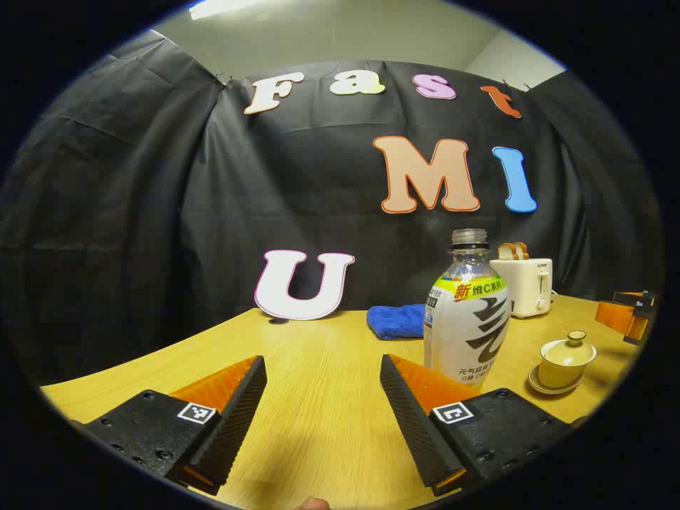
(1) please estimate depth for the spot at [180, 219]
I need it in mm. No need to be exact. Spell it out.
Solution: six hundred ninety-nine millimetres
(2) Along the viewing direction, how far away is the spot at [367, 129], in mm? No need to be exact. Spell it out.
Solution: eight hundred fifteen millimetres
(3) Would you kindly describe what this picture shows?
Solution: A wide-angle view shows an open two-jaw gripper over a light wooden table with a bottle, a blue cloth, a small lidded cup and a white toaster, in front of a black curtain with colourful letters.
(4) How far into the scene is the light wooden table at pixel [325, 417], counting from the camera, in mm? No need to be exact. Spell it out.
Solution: one hundred eighty-two millimetres
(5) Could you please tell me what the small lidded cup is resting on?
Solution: The lidded cup is resting on a saucer.
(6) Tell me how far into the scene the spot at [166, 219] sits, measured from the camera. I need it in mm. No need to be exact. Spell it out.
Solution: six hundred thirty millimetres
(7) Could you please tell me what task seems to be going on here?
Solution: Possibly reaching for a tabletop item
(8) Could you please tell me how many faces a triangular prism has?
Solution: Five faces
